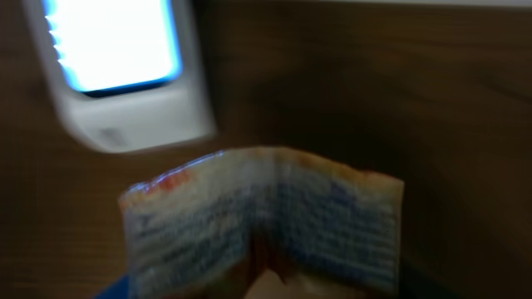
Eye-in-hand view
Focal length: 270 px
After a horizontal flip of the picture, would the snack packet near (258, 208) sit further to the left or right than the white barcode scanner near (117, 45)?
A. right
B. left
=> B
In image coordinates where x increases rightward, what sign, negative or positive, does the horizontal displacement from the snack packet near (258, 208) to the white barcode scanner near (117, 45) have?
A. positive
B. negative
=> B
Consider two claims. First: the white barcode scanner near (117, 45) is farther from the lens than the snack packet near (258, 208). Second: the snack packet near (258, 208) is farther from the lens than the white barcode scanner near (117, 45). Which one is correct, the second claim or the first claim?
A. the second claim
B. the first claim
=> B
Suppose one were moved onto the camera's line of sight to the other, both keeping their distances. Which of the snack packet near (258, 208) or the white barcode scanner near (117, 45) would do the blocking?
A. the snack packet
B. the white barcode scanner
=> A
